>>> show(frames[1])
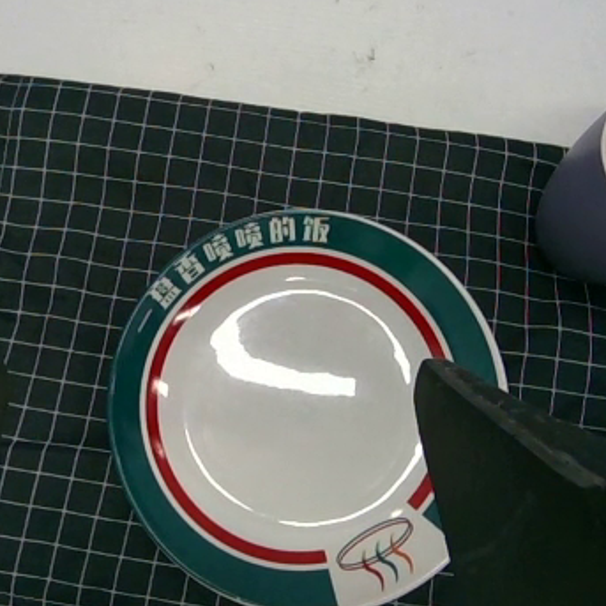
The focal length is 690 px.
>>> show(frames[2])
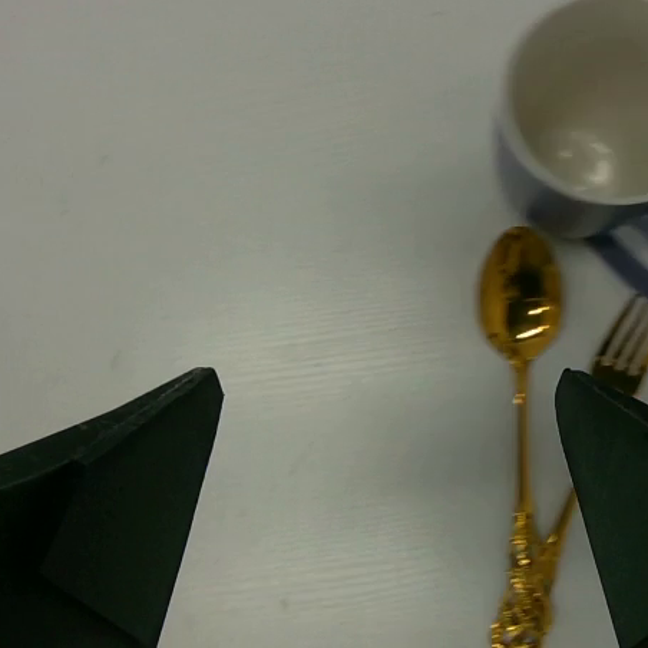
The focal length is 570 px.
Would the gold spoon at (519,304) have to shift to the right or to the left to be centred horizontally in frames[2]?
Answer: left
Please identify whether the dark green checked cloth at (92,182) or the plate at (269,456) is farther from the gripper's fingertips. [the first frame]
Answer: dark green checked cloth
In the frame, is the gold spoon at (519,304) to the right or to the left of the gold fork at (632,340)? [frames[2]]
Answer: left
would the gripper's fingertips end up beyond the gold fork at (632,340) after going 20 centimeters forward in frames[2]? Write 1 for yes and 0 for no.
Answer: 1
